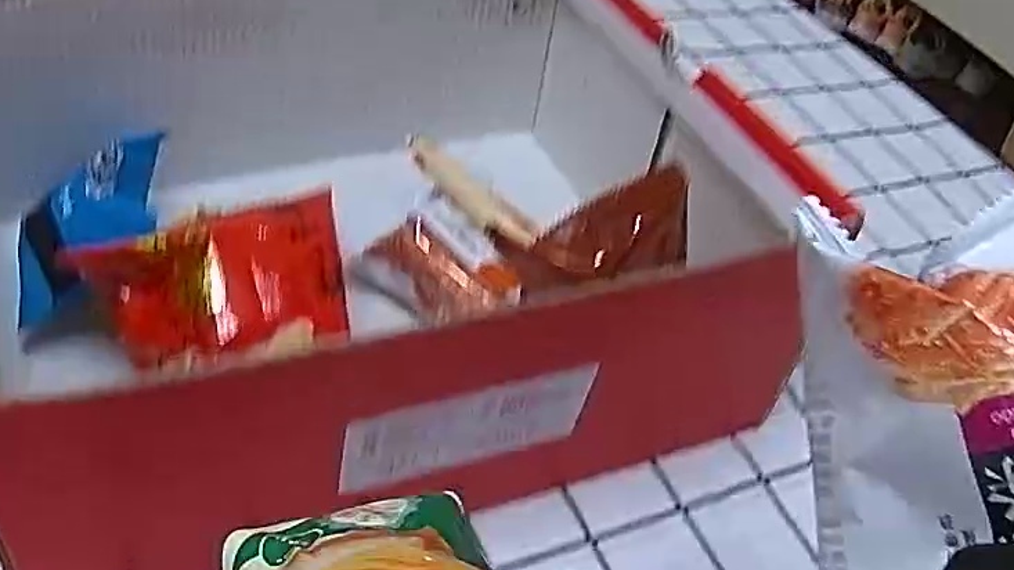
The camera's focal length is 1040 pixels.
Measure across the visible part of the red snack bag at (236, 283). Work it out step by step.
Actual size ≈ 8.4 cm
Edges: (105, 309), (341, 264)
Size in pixels = √((341 - 105)² + (309 - 264)²) = 240 px
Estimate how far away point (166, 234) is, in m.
0.324
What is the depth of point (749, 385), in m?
0.354
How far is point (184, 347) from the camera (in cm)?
32.9
